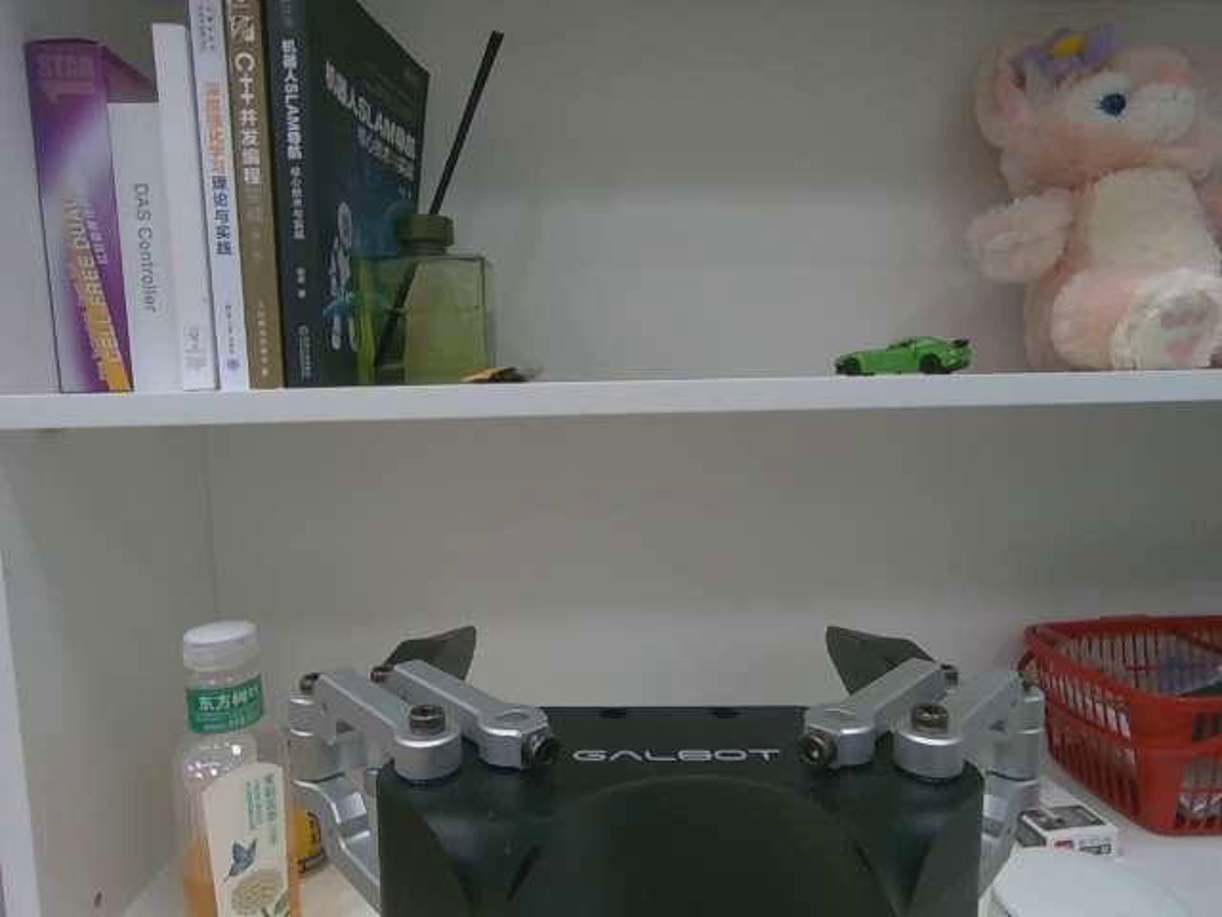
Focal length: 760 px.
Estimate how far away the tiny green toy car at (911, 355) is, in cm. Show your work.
Real size ≈ 8.2 cm
Opposite edges: (836, 358), (972, 354)
Apparent size = √((972 − 836)² + (358 − 354)²) = 136 px
Distance = focal length × real size ÷ apparent size = 760 × 8.2 ÷ 136 = 45.8 cm
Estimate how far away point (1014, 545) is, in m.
0.699
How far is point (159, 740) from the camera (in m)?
0.552
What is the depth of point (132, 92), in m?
0.460
